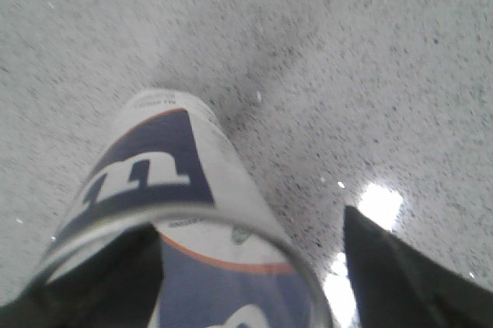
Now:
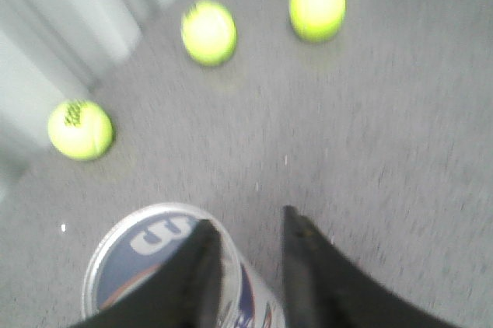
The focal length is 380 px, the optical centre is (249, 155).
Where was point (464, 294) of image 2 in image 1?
[413, 73]
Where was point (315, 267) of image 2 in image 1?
on the gripper
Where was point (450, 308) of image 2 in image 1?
[396, 89]
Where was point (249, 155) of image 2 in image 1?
out of view
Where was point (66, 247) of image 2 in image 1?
out of view
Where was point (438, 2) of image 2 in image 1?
out of view
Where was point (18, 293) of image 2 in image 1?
out of view
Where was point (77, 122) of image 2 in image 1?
out of view
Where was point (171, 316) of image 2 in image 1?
on the gripper
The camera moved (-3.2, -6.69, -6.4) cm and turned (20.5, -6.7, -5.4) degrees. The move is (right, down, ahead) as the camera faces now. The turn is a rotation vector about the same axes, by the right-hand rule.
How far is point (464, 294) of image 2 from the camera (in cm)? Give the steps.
In image 1: (413, 73)
Lens distortion: small
Without the rotation = (413, 73) rotated by (-20.5, 6.7, 5.4) degrees = (469, 229)
Parallax in y = 229 - 294 = -65 px
Pixels from centre = 229 - 155 = 74 px
Depth = (focal length * move down - pixels from centre * move ahead) / parallax = (380 * (-6.69) - 74 * (-6.4)) / (-65) = (-2542.2 - (-473.6)) / (-65) = -2068.6 / (-65) = 31.8 cm
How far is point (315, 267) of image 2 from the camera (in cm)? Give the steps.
In image 1: it moves with the camera, so can't triangulate
Depth ~ 8.5 cm
